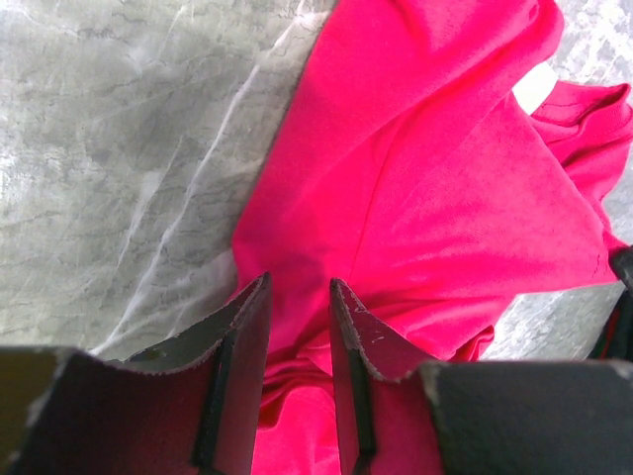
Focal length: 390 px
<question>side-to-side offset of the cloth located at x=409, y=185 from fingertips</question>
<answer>right 46 mm</answer>
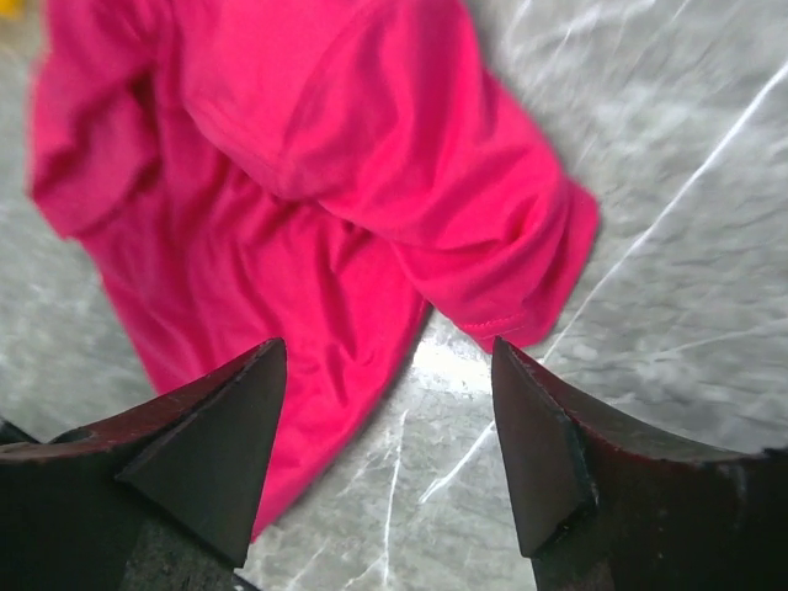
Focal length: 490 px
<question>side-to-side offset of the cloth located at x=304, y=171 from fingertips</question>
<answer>left 42 mm</answer>
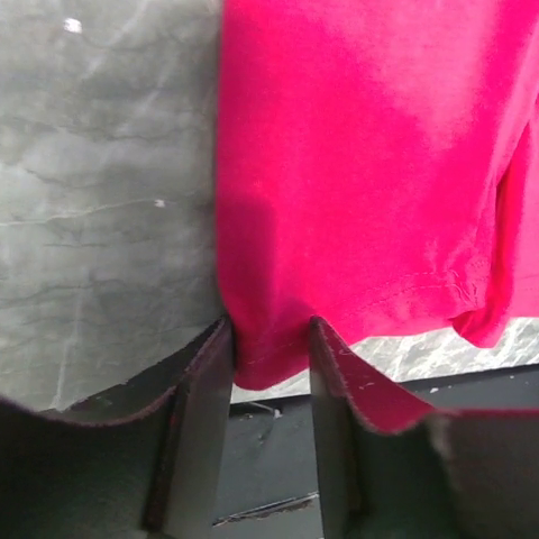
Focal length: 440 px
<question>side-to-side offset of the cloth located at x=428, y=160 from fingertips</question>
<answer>right 53 mm</answer>
